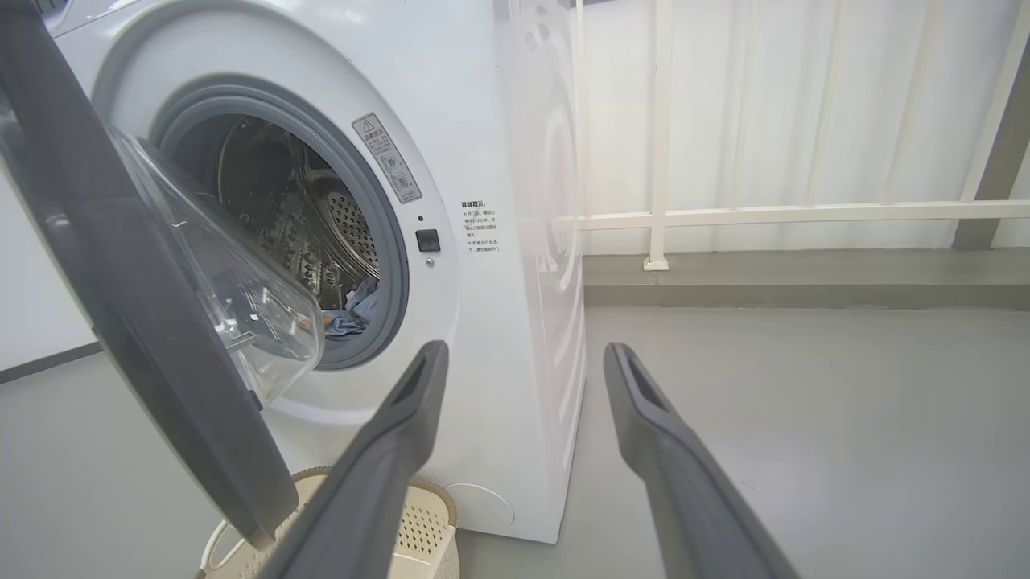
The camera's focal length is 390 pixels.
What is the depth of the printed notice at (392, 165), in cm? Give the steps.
Real size ≈ 8.2 cm
Opposite edges: (362, 117), (414, 199)
Size in the image = √((414 - 362)² + (199 - 117)²) = 97 px
Depth = focal length × real size / size in the image = 390 × 8.2 / 97 = 33.0 cm
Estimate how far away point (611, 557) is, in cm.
51.4
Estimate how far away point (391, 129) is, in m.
0.34
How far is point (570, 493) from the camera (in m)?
0.61
